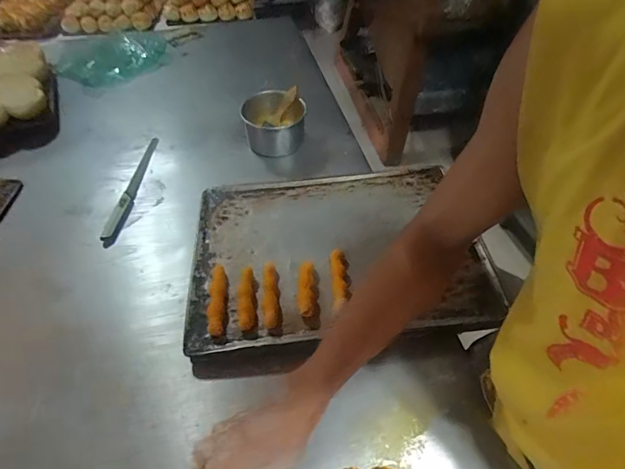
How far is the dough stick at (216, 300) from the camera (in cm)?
57.5
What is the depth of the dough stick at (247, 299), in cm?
57.2
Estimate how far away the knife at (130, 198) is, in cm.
79.3
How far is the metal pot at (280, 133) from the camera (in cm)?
85.3
